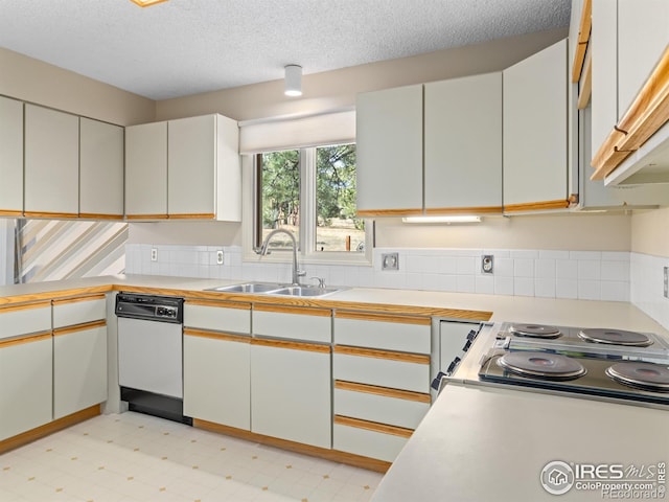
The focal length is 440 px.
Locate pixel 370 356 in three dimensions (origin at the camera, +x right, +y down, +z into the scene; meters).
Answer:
(0.19, 0.55, 2.32)

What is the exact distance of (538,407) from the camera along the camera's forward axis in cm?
93

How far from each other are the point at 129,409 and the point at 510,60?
11.4 feet

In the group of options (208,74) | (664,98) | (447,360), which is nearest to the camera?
(664,98)

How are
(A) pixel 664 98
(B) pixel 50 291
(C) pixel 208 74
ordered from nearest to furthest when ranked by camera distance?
(A) pixel 664 98 < (B) pixel 50 291 < (C) pixel 208 74

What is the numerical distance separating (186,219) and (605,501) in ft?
10.3

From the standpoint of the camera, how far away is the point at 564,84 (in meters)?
2.00

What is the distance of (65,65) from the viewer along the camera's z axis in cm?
312

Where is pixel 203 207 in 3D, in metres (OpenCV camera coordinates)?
(-0.97, -0.32, 3.24)

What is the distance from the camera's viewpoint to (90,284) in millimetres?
3084

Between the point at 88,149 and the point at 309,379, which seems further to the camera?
the point at 88,149

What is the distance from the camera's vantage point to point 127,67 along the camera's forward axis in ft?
10.3

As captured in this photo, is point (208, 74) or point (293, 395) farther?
point (208, 74)

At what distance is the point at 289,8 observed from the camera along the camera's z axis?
91.1 inches

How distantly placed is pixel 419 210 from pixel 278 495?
5.50 feet

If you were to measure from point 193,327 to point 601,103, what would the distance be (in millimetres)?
2498

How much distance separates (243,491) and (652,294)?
6.89ft

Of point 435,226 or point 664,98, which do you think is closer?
point 664,98

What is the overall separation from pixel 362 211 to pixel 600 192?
1311mm

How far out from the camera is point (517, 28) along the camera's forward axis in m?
2.54

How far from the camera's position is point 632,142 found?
69 cm

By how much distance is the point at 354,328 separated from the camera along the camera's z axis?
2357mm

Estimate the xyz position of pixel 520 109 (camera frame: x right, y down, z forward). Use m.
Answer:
(0.94, -0.72, 2.23)
